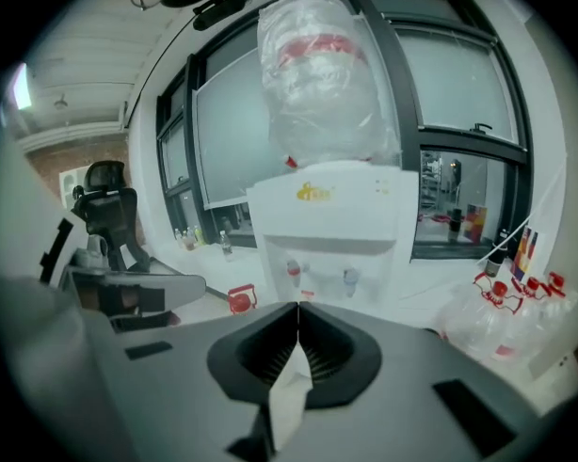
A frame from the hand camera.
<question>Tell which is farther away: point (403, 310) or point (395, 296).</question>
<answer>point (403, 310)</answer>
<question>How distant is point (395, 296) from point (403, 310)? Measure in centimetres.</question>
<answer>34.7 cm</answer>
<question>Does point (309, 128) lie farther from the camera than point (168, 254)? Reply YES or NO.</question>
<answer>NO</answer>
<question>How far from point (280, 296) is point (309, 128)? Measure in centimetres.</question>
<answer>38.0 cm</answer>
